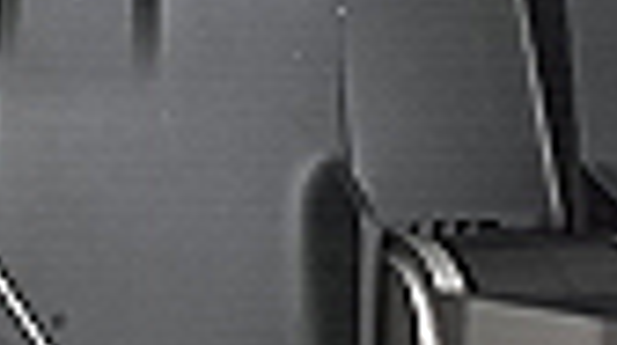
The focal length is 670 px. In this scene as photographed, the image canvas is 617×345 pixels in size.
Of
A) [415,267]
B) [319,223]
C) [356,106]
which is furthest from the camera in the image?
[356,106]

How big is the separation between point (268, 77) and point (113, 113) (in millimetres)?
102

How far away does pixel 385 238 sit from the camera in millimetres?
407

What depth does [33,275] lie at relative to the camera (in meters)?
0.382

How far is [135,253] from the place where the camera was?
40.0 centimetres

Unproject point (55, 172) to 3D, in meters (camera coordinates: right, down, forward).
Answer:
(-0.152, 0.000, 0.396)

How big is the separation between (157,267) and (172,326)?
0.037 meters

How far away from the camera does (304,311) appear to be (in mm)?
411

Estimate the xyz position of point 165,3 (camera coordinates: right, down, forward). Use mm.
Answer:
(-92, -108, 430)

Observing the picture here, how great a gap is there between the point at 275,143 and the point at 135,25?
0.115m

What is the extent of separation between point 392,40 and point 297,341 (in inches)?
9.74

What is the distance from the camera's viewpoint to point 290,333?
409 millimetres

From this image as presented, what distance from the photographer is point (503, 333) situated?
332mm

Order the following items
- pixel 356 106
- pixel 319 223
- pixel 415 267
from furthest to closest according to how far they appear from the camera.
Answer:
pixel 356 106 > pixel 319 223 > pixel 415 267

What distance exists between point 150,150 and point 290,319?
0.136 m

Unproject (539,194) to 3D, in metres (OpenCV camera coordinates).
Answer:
(0.181, 0.018, 0.529)

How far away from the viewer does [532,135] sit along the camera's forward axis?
21.30 inches

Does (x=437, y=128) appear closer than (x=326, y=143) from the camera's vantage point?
No

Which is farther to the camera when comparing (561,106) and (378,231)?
(561,106)

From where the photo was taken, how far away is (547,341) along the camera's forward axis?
1.027ft

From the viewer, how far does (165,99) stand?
0.421 meters

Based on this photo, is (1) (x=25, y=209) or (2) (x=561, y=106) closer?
(1) (x=25, y=209)

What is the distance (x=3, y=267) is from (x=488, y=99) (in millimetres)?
375
